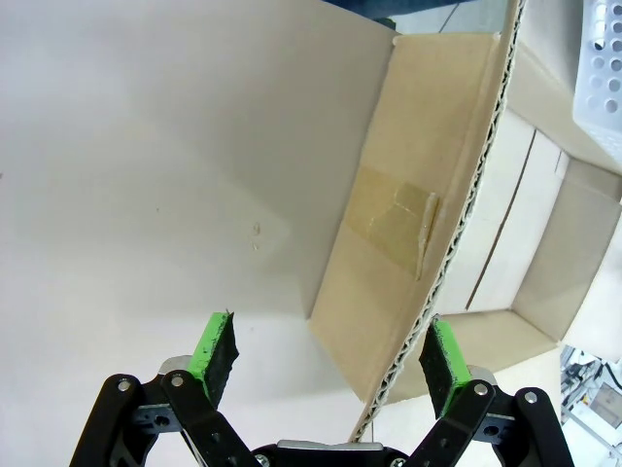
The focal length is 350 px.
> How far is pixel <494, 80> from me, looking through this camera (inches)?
Roughly 5.8 inches
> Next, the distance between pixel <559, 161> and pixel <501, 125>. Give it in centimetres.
Roughly 15.6 centimetres
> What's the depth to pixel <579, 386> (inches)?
Roughly 64.5 inches
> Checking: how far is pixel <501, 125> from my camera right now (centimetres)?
Roughly 31.7 centimetres
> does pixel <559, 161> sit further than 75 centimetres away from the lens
Nope
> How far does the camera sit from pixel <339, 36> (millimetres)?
Roughly 223 millimetres
